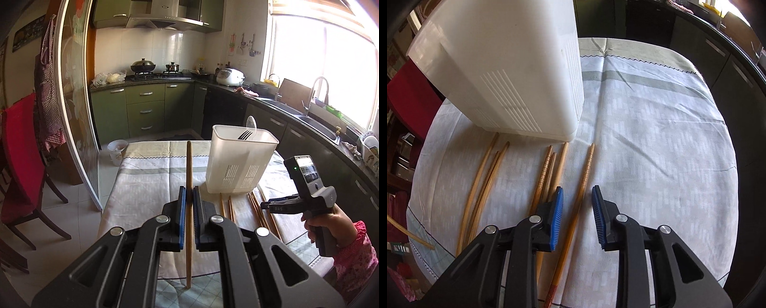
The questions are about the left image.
I'd like to know the distance between the white cup-like bin at pixel column 117, row 152 and the fork at pixel column 245, row 135.
Around 132.0 cm.
Roughly how far is the point at column 230, row 181 from the point at column 184, row 114 in the actual scene?
Around 170.2 cm.
How far is the chopsticks at pixel column 255, row 209 from where the picture was taken?
Around 31.1 cm.
Under 10 cm from the camera, the fork at pixel column 245, row 135?
No.
Pick the nearer of the white cup-like bin at pixel column 117, row 152 and the spoon at pixel column 251, row 123.
The spoon.
Given the point at column 184, row 114 and the white utensil holder at pixel column 239, row 163, return the one farther from the camera.
The point at column 184, row 114.
Find the depth of the point at column 230, row 181.
Around 32.5 cm.
At what distance from the camera does the point at column 138, row 135 appear?
Around 176.7 cm.
